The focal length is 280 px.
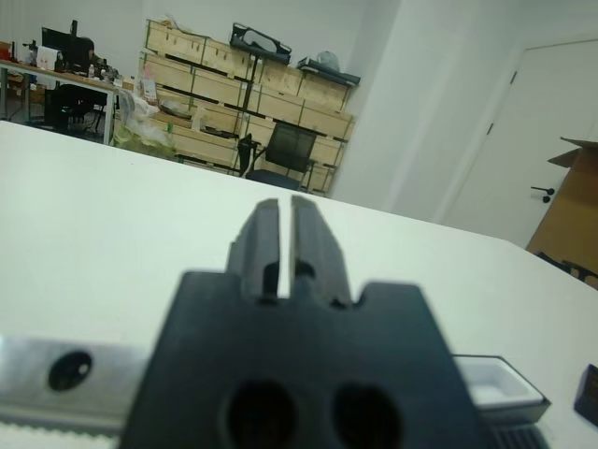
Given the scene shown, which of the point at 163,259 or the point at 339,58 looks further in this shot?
the point at 339,58

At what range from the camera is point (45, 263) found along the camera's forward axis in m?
0.22

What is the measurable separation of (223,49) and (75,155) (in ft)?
8.67

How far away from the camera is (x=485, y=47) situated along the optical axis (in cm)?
241.1

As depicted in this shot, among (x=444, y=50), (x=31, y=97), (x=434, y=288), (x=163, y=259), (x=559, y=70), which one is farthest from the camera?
(x=31, y=97)

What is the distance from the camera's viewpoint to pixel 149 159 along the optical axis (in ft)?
1.98

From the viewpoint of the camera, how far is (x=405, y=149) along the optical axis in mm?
2689

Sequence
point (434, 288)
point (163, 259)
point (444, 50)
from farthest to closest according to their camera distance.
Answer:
point (444, 50)
point (434, 288)
point (163, 259)

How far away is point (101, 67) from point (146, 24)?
0.63 m

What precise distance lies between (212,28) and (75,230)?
3.35 metres

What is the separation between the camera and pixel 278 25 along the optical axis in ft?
9.47

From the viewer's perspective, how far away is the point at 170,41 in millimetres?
2602

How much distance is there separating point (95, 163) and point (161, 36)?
9.231ft

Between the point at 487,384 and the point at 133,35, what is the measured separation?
3910mm

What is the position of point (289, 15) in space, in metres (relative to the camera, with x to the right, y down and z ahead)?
(0.069, -2.192, 2.862)

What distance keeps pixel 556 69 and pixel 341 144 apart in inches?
67.33

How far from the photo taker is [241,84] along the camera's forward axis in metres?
2.54

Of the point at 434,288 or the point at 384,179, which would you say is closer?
the point at 434,288

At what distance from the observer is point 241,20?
9.362 feet

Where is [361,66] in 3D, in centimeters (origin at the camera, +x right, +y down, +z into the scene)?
(78.4, -158.7, 274.9)

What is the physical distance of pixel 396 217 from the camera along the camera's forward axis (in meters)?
0.75

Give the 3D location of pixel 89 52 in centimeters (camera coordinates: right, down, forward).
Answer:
(-187.4, -167.7, 263.3)

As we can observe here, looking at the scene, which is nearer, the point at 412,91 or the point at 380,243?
the point at 380,243
